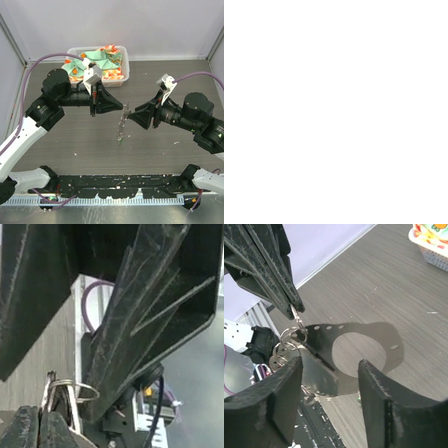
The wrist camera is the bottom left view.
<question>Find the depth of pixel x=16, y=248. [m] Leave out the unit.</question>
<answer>0.190</answer>
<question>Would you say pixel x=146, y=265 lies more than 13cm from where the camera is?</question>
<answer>yep</answer>
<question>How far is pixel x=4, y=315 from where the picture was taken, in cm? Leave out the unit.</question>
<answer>19.2</answer>
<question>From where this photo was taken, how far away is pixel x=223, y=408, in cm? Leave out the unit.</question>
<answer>71.6</answer>
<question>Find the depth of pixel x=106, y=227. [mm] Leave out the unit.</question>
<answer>212</answer>
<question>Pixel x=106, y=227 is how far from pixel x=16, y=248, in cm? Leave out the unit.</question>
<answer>4.4</answer>
